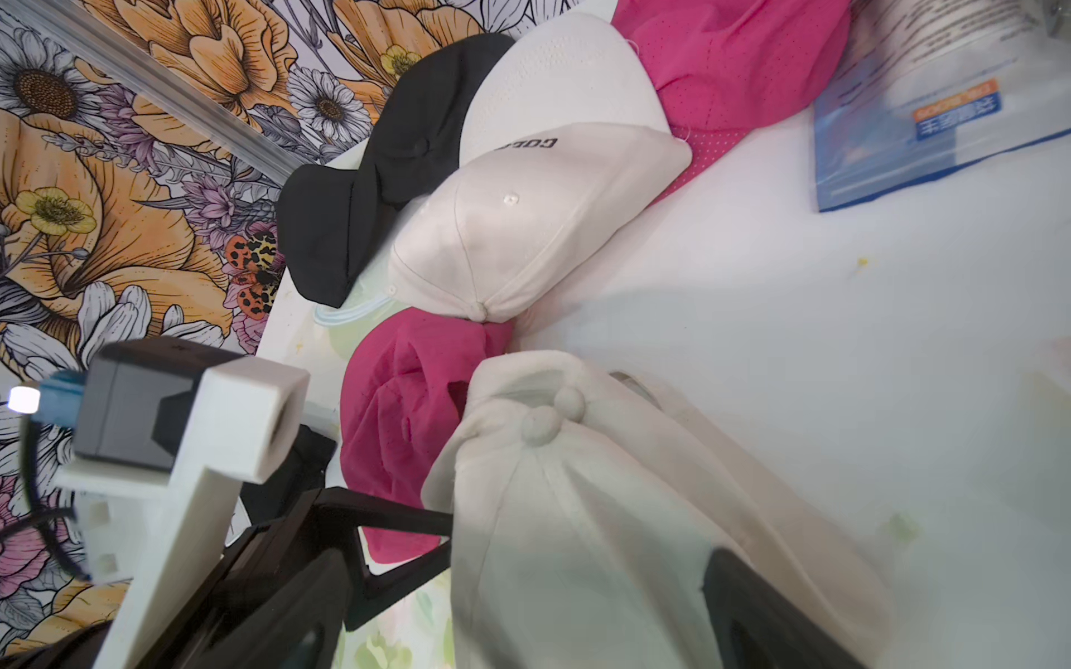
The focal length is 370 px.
[request] Jaw opening for the cream-white cap @ (530, 207)?
[reply] About 8.6 centimeters.
[request] How far away from the viewer does the cream-white cap @ (530, 207) sit?
[reply] It's roughly 21.9 centimeters from the lens.
[request] The length of the cream-white cap @ (530, 207) is what?
[reply] Looks like 18.5 centimeters.
